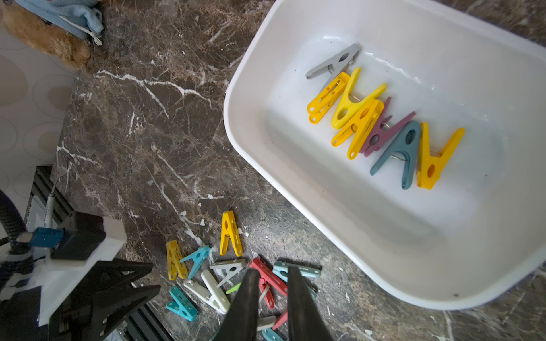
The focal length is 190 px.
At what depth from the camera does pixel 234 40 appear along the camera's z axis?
0.856 feet

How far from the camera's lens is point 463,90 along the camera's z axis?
0.517 ft

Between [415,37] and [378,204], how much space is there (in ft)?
0.45

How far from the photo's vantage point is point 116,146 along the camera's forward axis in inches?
14.20

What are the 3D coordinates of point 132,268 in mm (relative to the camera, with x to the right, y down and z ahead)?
(-192, 126, 261)

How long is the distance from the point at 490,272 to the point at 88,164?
1.949ft

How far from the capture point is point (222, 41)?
268 millimetres

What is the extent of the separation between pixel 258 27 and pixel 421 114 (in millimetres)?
212

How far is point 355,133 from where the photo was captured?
0.20 metres

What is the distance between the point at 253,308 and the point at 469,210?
0.20 meters

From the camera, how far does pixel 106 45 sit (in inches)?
14.62

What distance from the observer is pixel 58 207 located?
1.449ft

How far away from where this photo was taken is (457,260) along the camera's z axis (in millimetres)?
147

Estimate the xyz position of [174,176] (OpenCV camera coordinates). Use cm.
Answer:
(-15.5, 1.1, 30.4)

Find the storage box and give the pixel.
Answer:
[268,174]

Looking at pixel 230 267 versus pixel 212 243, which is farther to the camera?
pixel 212 243

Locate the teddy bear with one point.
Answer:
(38, 32)

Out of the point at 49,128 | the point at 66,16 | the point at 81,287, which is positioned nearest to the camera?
the point at 81,287

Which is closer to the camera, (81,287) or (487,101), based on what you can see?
(487,101)
